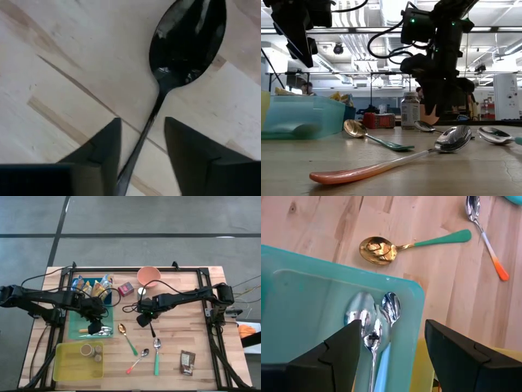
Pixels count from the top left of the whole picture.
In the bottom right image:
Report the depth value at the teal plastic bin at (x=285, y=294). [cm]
It's 21.1 centimeters away.
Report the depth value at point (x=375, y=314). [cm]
It's 23.6 centimeters away.
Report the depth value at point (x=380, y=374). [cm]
It's 23.8 centimeters away.
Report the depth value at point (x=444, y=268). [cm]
It's 29.1 centimeters away.
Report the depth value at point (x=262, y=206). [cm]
It's 21.1 centimeters away.
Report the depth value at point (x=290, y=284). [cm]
It's 21.4 centimeters away.
